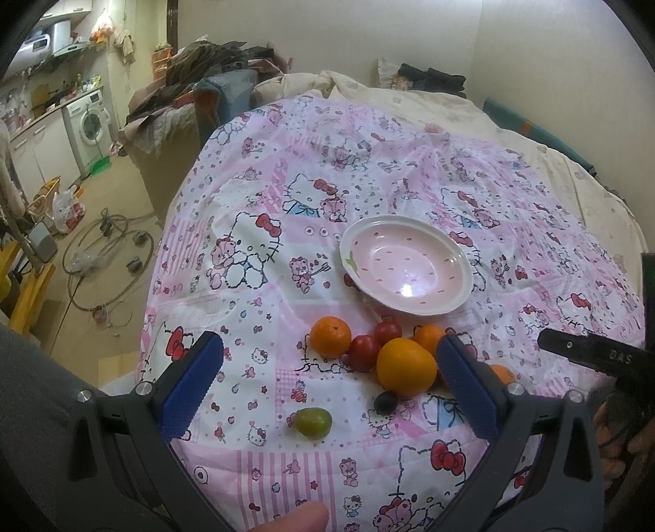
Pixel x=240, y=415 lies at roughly 0.187 meters from the camera.
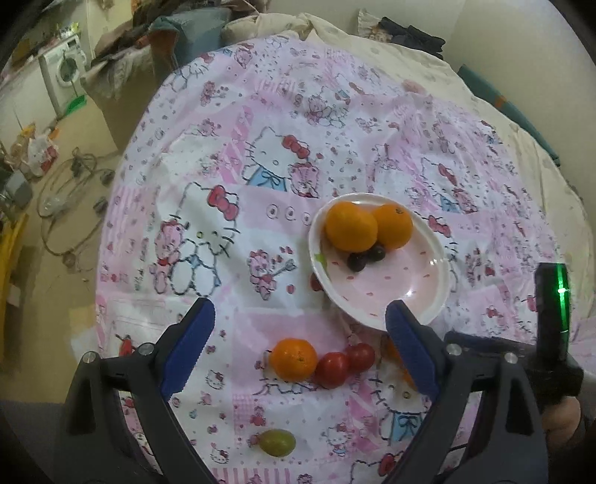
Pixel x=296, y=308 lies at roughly 0.228 meters from the camera.
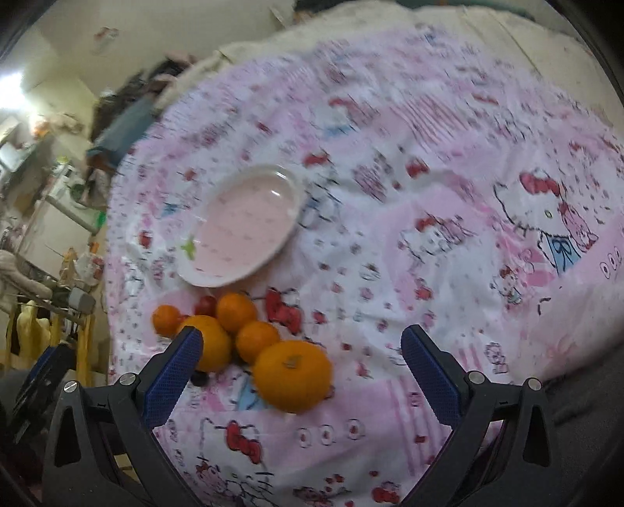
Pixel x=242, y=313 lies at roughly 0.227 meters from the camera.
